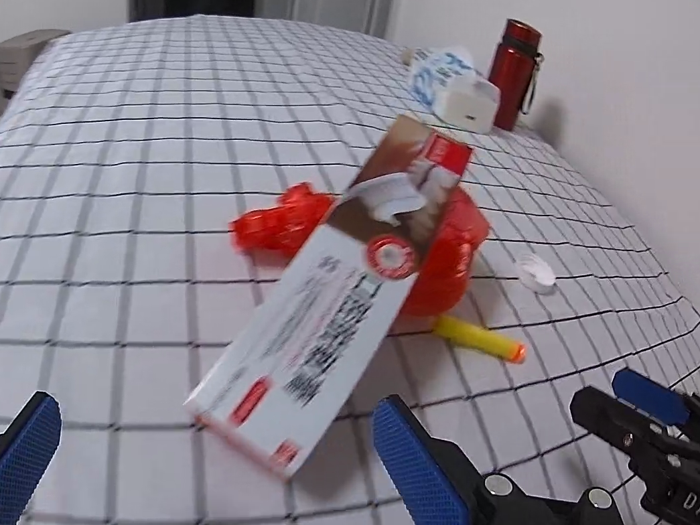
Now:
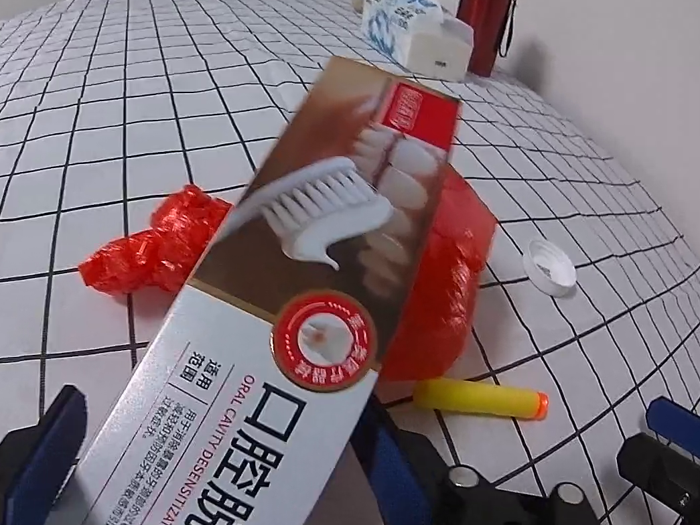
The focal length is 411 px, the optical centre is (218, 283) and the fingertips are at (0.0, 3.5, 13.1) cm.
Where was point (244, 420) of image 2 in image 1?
[351, 288]
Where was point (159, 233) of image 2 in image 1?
[285, 208]
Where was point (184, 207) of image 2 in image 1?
[304, 193]
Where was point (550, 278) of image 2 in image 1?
[535, 280]
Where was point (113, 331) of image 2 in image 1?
[241, 271]
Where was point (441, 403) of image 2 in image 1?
[450, 334]
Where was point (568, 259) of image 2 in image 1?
[551, 270]
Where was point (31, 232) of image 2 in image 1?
[169, 205]
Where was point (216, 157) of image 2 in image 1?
[300, 172]
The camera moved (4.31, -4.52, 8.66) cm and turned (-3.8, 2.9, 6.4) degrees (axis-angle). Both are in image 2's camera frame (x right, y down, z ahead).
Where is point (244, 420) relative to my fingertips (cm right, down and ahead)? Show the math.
Match in image 1: (351, 288)
Lens distortion: small
Without the rotation = (351, 288) rotated by (3.8, -2.9, -6.4) degrees = (327, 247)
Parallax in y = 247 - 420 = -173 px
Pixels from centre = 247 - 283 = -36 px
Depth = (focal length * move down - pixels from centre * move ahead) / parallax = (411 * (-4.52) - (-36) * 8.66) / (-173) = (-1857.72 - (-311.76)) / (-173) = -1545.96 / (-173) = 8.9 cm
Right of the camera = (x - centre x) * depth / focal length = (244 - 218) * 8.9 / 411 = 0.6 cm
Down from the camera = (y - centre y) * depth / focal length = (420 - 283) * 8.9 / 411 = 3.0 cm
From the fingertips = (right, down, depth) - fingertips = (0.6, 3.0, 8.9) - (0.0, 3.5, 13.1) = (0.6, -0.5, -4.2) cm
Between the fingers? maybe
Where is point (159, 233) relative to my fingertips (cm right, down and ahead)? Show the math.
Match in image 1: (285, 208)
Lens distortion: small
Without the rotation = (285, 208) rotated by (3.8, -2.9, -6.4) degrees = (254, 174)
Parallax in x = 254 - 159 = 95 px
Pixels from centre = 254 - 218 = 36 px
Depth = (focal length * move right - pixels from centre * move ahead) / parallax = (411 * 4.31 - 36 * 8.66) / 95 = (1771.41 - 311.76) / 95 = 1459.65 / 95 = 15.4 cm
Right of the camera = (x - centre x) * depth / focal length = (159 - 218) * 15.4 / 411 = -2.2 cm
Down from the camera = (y - centre y) * depth / focal length = (233 - 283) * 15.4 / 411 = -1.9 cm
From the fingertips = (right, down, depth) - fingertips = (-2.2, -1.9, 15.4) - (0.0, 3.5, 13.1) = (-2.2, -5.4, 2.3) cm
Between the fingers? no
